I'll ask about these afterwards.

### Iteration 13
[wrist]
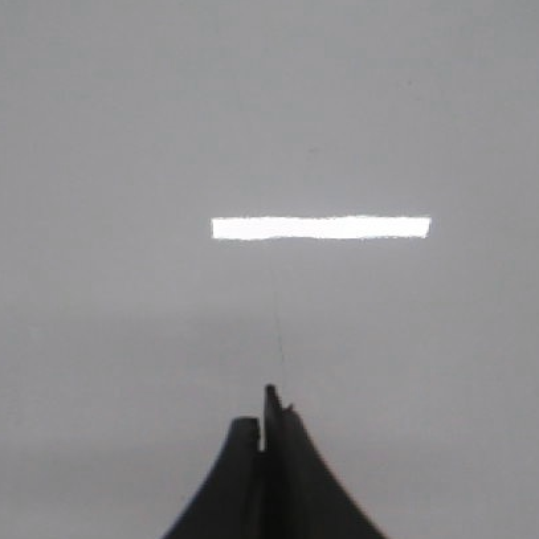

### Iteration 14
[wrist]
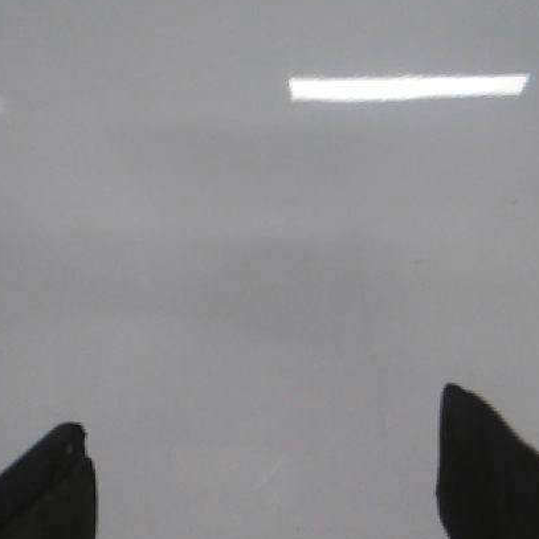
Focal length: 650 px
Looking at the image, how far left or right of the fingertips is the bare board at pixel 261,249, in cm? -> 0.2 centimetres left.
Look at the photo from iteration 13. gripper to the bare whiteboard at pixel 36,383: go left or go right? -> Left.
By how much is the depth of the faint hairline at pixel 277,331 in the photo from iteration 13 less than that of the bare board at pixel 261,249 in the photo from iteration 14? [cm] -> 5.2 centimetres.
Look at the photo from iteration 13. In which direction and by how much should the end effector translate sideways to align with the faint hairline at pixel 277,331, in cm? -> 0.5 centimetres right.
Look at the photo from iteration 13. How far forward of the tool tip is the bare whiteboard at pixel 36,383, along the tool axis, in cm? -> Approximately 17.4 centimetres.
